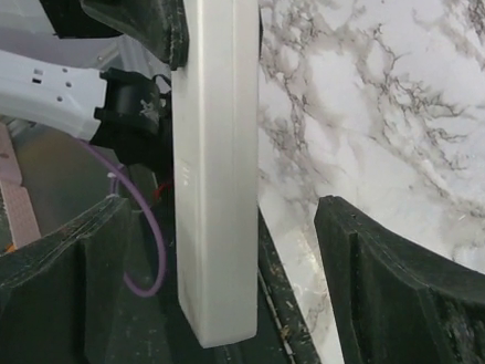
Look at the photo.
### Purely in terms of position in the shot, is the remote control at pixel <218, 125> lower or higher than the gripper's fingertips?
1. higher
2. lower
1

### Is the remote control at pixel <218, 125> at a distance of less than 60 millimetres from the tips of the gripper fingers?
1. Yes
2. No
1

